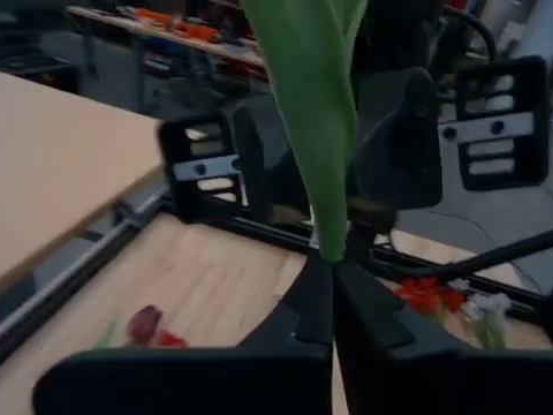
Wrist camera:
Input: Is the green stalk seen at <318, 138> more in the foreground than point <35, 198>? (yes/no)
Output: yes
Input: Tell me which of point <58, 105> and point <23, 302> sits nearer to the lens.
Output: Going with point <23, 302>.
Input: distance from the green stalk seen at <318, 138> to point <230, 278>? In mm, please.
Output: Roughly 524 millimetres in a straight line.
